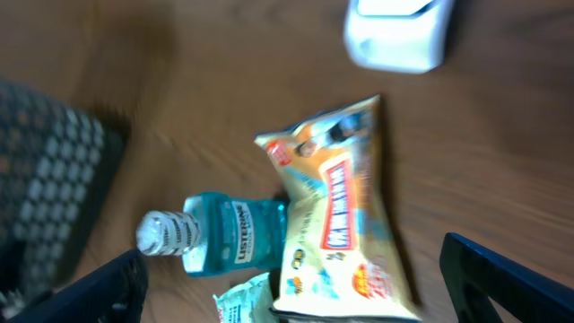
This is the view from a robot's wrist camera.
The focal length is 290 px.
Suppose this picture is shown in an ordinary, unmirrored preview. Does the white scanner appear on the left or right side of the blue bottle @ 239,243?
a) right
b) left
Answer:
a
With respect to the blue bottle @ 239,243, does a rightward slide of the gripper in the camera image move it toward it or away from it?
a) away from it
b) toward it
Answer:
a
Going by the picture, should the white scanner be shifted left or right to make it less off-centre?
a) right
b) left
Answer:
b
